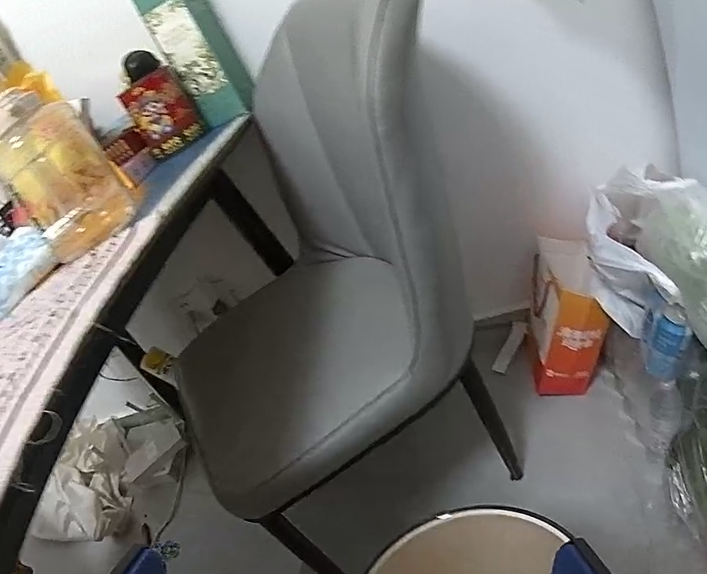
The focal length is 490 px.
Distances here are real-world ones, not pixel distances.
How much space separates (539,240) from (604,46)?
0.426 meters

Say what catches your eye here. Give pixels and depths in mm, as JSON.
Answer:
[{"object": "grey chair", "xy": [341, 303], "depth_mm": 761}, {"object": "orange carton", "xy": [569, 335], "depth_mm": 862}]

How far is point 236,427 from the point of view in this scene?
63.6 centimetres

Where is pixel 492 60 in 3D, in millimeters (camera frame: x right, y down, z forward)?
(239, -418, 795)

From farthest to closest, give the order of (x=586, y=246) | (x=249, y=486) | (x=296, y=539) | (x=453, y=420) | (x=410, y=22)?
(x=453, y=420) → (x=586, y=246) → (x=296, y=539) → (x=249, y=486) → (x=410, y=22)

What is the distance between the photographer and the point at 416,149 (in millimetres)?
472

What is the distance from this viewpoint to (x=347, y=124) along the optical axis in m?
0.703

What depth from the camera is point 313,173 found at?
81.0 centimetres

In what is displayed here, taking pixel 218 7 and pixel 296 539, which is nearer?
pixel 296 539

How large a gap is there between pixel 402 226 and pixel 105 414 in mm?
1276

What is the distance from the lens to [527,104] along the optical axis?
32.81 inches

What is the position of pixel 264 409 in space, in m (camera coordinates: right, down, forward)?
(-0.119, 0.161, 0.639)

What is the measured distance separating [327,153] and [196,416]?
458 millimetres

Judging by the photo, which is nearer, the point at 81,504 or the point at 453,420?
the point at 453,420

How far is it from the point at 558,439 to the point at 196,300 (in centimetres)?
88.3

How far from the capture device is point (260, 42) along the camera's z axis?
80.5 centimetres

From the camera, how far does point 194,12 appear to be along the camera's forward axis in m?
0.718

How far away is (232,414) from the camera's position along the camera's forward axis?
66.1cm
